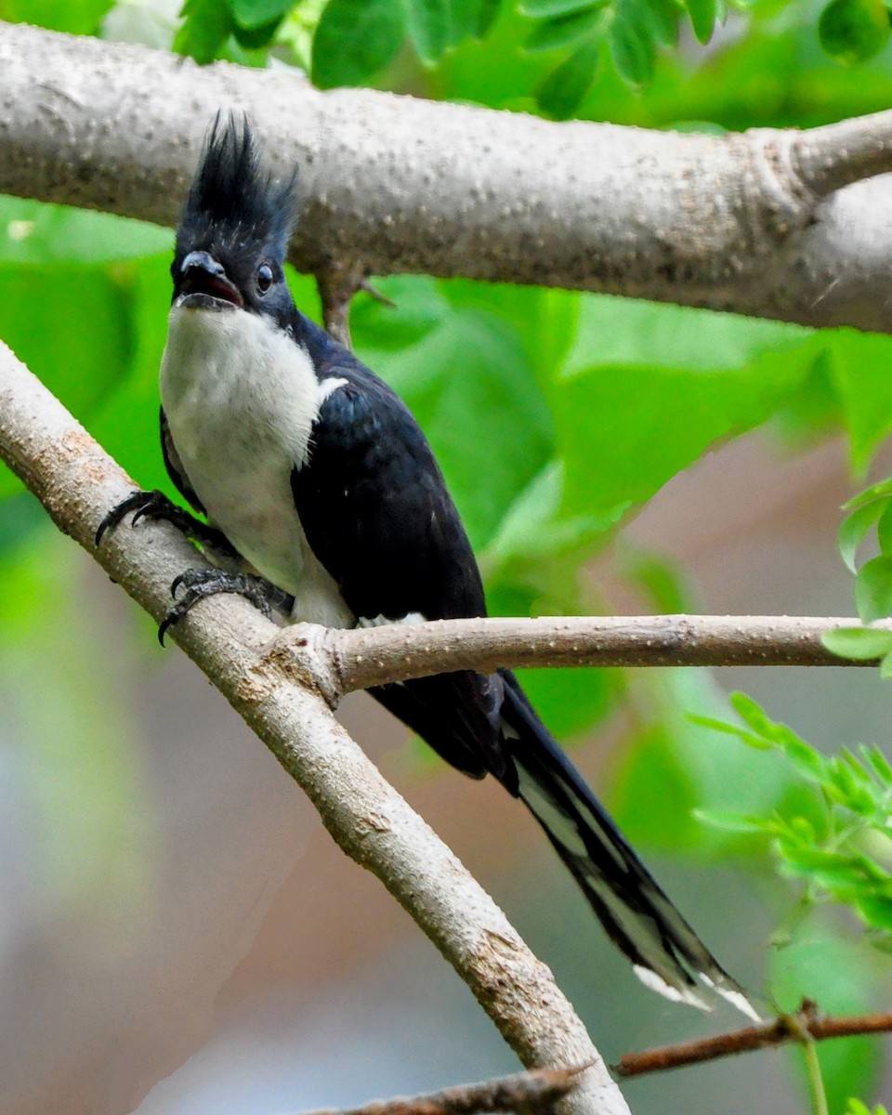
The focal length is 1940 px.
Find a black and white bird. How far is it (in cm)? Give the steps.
Location: (359, 530)
Endpoints: (178, 229), (701, 1004)
Span in pixels = √((701 − 178)² + (1004 − 229)²) = 935 px
Physical span ≈ 28.5 cm
Distance from the camera = focal length × physical span / span in pixels = 1940 × 28.5 / 935 = 59.1 cm
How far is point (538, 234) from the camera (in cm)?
58.3
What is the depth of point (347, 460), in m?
0.59
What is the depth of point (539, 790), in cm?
60.9
